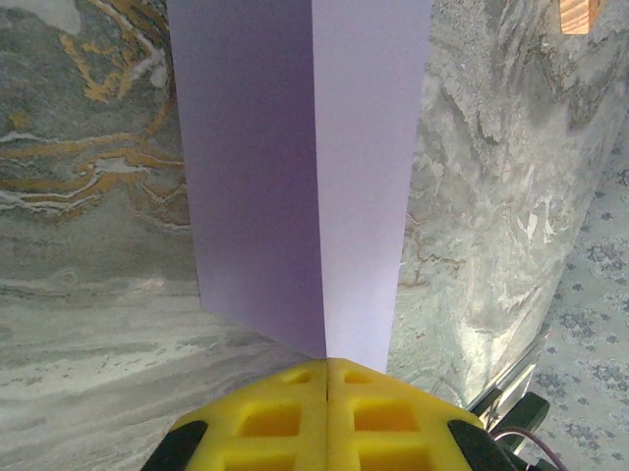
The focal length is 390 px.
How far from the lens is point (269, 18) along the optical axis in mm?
67

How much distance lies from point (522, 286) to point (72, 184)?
405mm

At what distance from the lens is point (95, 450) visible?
0.106m

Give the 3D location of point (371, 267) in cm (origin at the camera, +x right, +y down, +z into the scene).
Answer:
(1.3, 0.8, 9.9)

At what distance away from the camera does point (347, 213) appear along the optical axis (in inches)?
3.36

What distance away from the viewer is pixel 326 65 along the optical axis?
6.9cm

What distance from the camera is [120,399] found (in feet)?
0.348

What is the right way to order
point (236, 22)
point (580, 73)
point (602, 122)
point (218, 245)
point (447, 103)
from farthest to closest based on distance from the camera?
point (602, 122), point (580, 73), point (447, 103), point (218, 245), point (236, 22)

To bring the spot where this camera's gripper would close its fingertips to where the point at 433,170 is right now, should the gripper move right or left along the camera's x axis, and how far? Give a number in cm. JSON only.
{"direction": "right", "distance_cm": 5.3}

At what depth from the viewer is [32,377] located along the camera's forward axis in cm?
8.8

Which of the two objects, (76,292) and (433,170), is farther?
(433,170)

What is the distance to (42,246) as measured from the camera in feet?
0.263

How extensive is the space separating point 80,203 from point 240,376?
83 millimetres

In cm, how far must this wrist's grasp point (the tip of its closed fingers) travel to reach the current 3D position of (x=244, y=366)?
5.4

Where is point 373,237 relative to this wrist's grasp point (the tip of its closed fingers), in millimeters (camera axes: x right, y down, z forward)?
(12, -35, 3)

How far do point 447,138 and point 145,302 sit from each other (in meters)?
0.148

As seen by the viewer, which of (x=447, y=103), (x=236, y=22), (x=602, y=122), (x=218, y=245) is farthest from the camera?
(x=602, y=122)

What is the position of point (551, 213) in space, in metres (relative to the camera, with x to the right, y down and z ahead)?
(0.225, -0.022, 0.370)

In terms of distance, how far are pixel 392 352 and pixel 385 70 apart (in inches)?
6.94

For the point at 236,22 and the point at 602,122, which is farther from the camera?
the point at 602,122

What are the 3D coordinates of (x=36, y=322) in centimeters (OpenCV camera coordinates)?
(-6.3, 1.9, 8.4)

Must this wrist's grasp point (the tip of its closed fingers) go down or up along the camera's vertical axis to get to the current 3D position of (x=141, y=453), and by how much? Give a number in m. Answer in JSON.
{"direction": "down", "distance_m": 0.032}

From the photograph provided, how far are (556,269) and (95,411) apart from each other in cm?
52.6

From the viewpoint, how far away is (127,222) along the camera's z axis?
9.1 centimetres

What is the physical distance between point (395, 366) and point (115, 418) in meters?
0.164

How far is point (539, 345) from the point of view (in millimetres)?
601

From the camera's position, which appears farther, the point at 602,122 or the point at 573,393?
the point at 573,393
